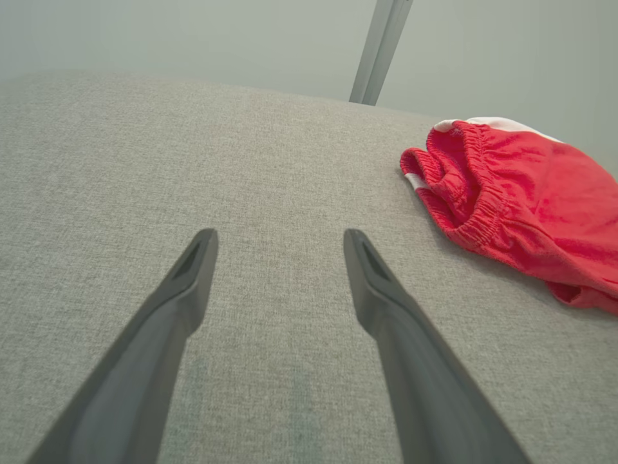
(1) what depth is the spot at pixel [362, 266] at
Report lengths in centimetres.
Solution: 9.0 centimetres.
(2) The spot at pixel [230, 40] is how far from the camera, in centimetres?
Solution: 61.7 centimetres.
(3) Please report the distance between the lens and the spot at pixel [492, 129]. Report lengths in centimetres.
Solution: 26.9 centimetres.
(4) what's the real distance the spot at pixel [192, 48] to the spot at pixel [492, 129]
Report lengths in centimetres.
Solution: 60.7 centimetres.
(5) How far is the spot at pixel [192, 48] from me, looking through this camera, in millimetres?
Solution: 617 millimetres.
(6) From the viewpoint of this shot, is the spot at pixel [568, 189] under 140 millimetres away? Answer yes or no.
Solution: No.
